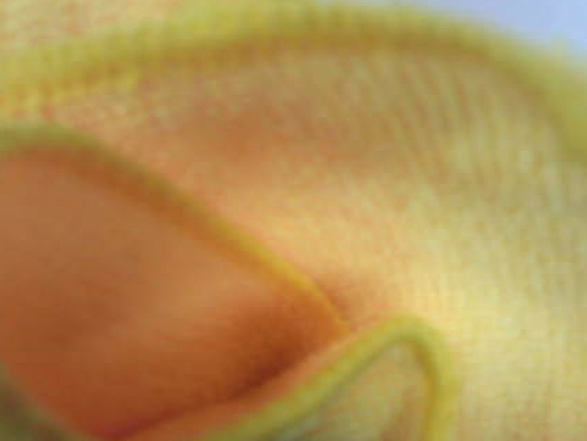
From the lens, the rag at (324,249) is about 0.101 m away.
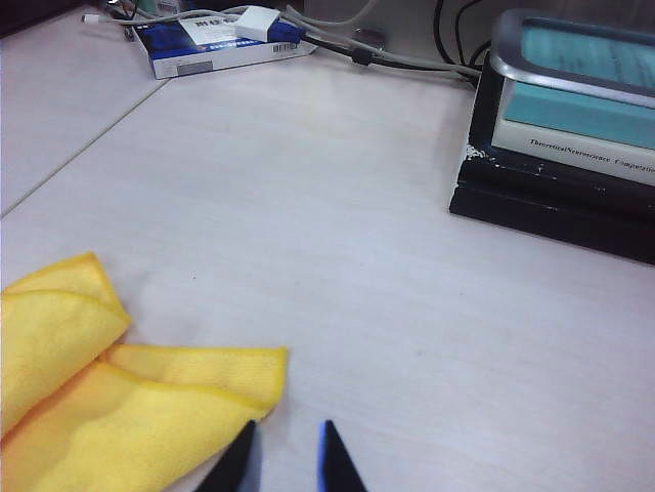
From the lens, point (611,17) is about 0.469 m away.
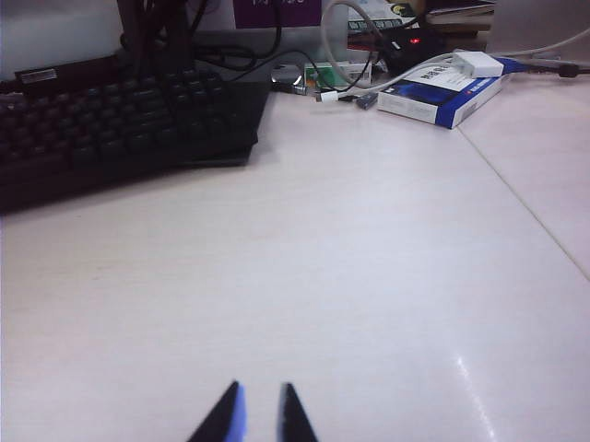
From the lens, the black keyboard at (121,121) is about 0.402 m away.
